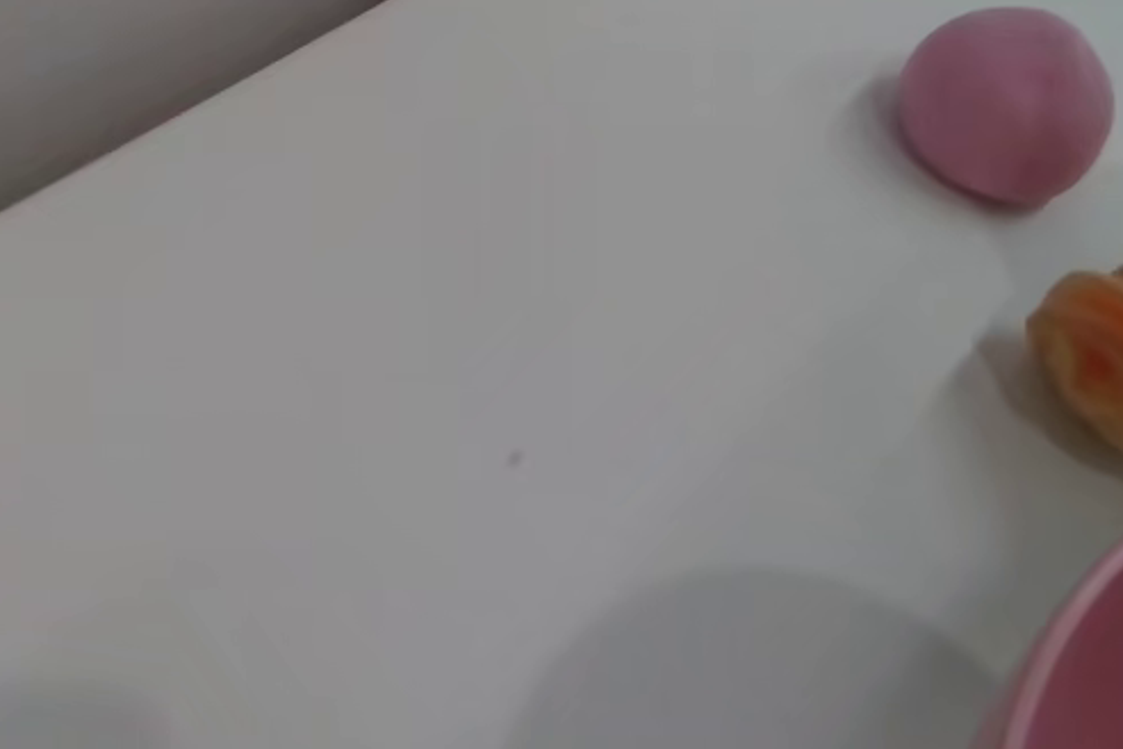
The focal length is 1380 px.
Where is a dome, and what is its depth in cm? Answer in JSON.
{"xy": [1007, 103], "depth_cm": 42.5}
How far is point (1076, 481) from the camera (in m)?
0.39
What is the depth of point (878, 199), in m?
0.44
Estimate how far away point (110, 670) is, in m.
0.29
